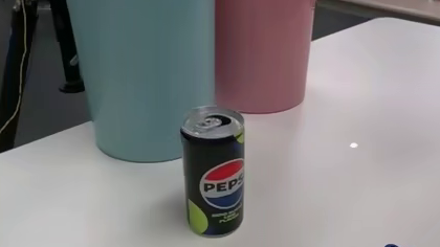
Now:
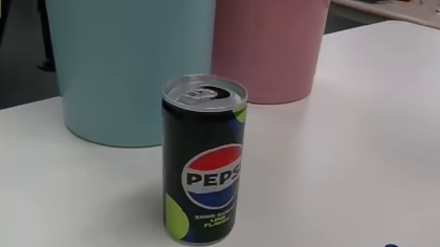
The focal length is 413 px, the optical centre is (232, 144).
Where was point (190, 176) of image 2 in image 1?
[206, 185]
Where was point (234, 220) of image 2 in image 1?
[242, 216]
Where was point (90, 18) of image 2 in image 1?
[116, 63]
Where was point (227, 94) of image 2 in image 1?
[229, 121]
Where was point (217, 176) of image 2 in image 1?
[226, 183]
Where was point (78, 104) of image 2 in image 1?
[108, 130]
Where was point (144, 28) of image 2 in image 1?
[159, 67]
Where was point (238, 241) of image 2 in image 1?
[246, 232]
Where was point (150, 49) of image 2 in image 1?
[165, 83]
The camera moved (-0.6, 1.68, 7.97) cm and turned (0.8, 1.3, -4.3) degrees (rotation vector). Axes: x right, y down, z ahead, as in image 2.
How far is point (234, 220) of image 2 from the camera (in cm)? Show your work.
Match in image 1: (242, 216)
Lens distortion: small
Without the rotation = (242, 216) rotated by (-0.8, -1.3, 4.3) degrees = (227, 222)
Shift in x = 227 − 234 = -7 px, too small to triangulate
Depth ≈ 29.3 cm
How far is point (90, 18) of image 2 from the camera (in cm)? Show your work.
Match in image 1: (116, 63)
Lens distortion: small
Without the rotation = (116, 63) rotated by (-0.8, -1.3, 4.3) degrees = (112, 60)
Shift in y = 60 − 18 = 42 px
Pixels from centre = 60 − 144 = -84 px
Depth = (focal length × move down − pixels from centre × move ahead) / shift = (413 × 1.68 − (-84) × 7.97) / 42 = (693.84 − (-669.48)) / 42 = 1363.32 / 42 = 32.5 cm
